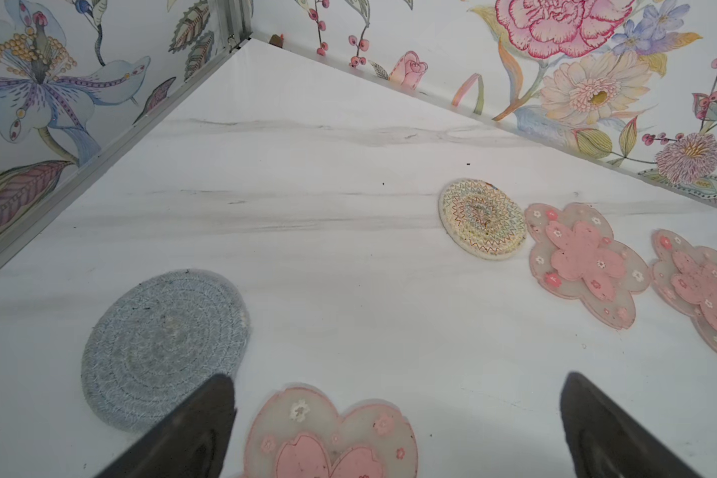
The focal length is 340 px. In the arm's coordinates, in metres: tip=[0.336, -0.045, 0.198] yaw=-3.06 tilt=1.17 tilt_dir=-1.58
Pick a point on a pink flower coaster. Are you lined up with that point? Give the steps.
Pink flower coaster: at (323, 457)
Where the gripper would land if it went straight down: (336, 461)
Gap right in the image ≈ -0.010 m
Gap up in the image ≈ 0.002 m
Image right, in the arm's axes = (cos(yaw), sin(yaw)) = (cos(-3.06), sin(-3.06)) = (-0.997, -0.082)
Image up, in the arm's axes = (-sin(yaw), cos(yaw)) = (0.082, -0.997)
Move = gap right * image right + gap up * image up = -0.010 * (-0.997, -0.082) + 0.002 * (0.082, -0.997) = (0.010, -0.001) m
Target = tip + move = (0.336, -0.045) + (0.010, -0.001) = (0.346, -0.046) m
Length of the move = sqrt(0.010^2 + (-0.001)^2) = 0.010 m
Lined up (within 0.02 m)? 0.010 < 0.02, so yes
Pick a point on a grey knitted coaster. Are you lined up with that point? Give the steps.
Grey knitted coaster: at (163, 347)
Where the gripper would land if it went straight down: (336, 461)
Gap right in the image ≈ -0.134 m
Gap up in the image ≈ 0.063 m
Image right, in the arm's axes = (cos(yaw), sin(yaw)) = (cos(-3.06), sin(-3.06)) = (-0.997, -0.082)
Image up, in the arm's axes = (-sin(yaw), cos(yaw)) = (0.082, -0.997)
Move = gap right * image right + gap up * image up = -0.134 * (-0.997, -0.082) + 0.063 * (0.082, -0.997) = (0.139, -0.052) m
Target = tip + move = (0.336, -0.045) + (0.139, -0.052) = (0.475, -0.097) m
Length of the move = sqrt(0.139^2 + (-0.052)^2) = 0.148 m
Lined up (within 0.02 m)? 0.148 >= 0.02, so no
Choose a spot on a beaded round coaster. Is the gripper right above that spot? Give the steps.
Beaded round coaster: at (483, 217)
Where the gripper would land if it went straight down: (336, 461)
Gap right in the image ≈ 0.145 m
Gap up in the image ≈ 0.216 m
Image right, in the arm's axes = (cos(yaw), sin(yaw)) = (cos(-3.06), sin(-3.06)) = (-0.997, -0.082)
Image up, in the arm's axes = (-sin(yaw), cos(yaw)) = (0.082, -0.997)
Move = gap right * image right + gap up * image up = 0.145 * (-0.997, -0.082) + 0.216 * (0.082, -0.997) = (-0.127, -0.227) m
Target = tip + move = (0.336, -0.045) + (-0.127, -0.227) = (0.209, -0.272) m
Length of the move = sqrt((-0.127)^2 + (-0.227)^2) = 0.260 m
Lined up (within 0.02 m)? 0.260 >= 0.02, so no
